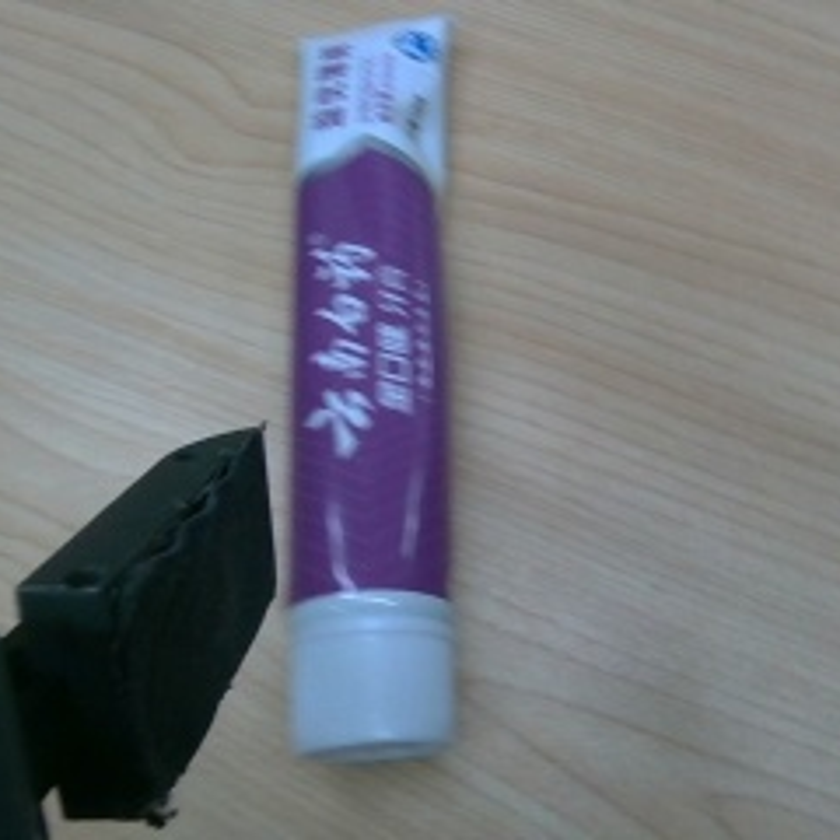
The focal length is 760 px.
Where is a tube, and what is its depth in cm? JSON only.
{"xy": [376, 383], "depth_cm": 14.8}
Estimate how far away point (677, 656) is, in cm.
14.9
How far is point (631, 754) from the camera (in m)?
0.141
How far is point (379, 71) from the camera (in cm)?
19.6
